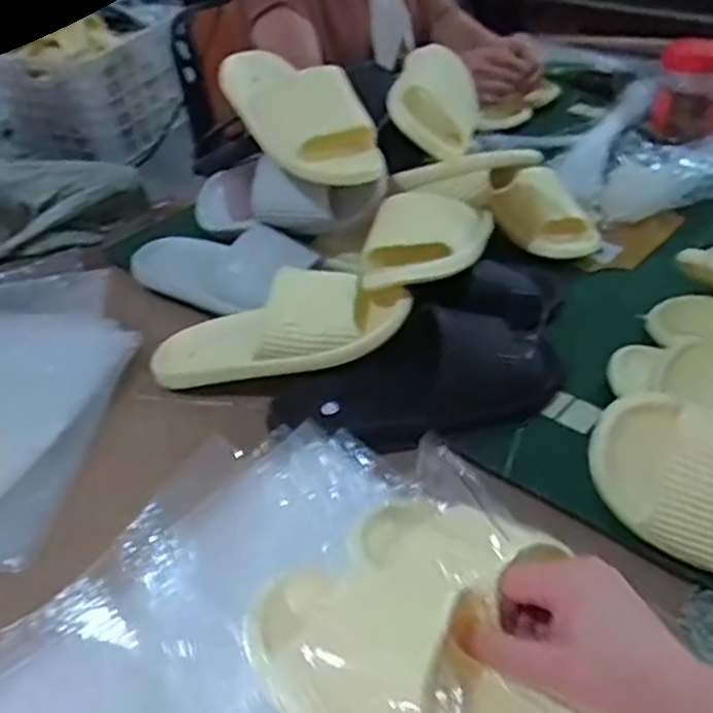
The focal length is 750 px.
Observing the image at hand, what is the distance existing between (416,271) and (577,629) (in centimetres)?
40.1

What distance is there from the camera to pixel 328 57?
128.5 centimetres

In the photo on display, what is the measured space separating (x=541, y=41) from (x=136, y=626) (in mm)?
1399

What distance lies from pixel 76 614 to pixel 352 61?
1.101m

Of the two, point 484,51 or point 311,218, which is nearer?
point 311,218

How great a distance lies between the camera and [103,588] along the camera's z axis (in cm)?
50.0

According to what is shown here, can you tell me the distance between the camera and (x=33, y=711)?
1.429ft

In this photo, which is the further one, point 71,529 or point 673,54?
point 673,54

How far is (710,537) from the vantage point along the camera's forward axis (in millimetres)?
512

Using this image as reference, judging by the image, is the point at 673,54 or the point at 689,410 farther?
the point at 673,54

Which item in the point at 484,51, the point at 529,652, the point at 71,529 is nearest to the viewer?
the point at 529,652

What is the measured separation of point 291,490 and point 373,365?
0.622 feet

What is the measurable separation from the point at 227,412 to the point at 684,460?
1.410ft

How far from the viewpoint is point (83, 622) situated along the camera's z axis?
47.9 centimetres

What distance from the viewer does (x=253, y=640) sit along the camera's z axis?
418 millimetres

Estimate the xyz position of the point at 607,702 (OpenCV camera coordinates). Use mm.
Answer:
(130, 179, 388)

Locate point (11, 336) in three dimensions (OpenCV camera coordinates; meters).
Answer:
(-0.360, -0.021, 0.780)

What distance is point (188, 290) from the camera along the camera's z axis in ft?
2.755

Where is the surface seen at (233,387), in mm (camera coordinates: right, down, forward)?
(-125, 32, 760)

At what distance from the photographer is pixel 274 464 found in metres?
0.574

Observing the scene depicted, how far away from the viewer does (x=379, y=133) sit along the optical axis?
80.3 cm

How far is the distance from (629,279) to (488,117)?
0.482m

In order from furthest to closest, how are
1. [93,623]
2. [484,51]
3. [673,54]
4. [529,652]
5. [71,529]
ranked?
1. [484,51]
2. [673,54]
3. [71,529]
4. [93,623]
5. [529,652]
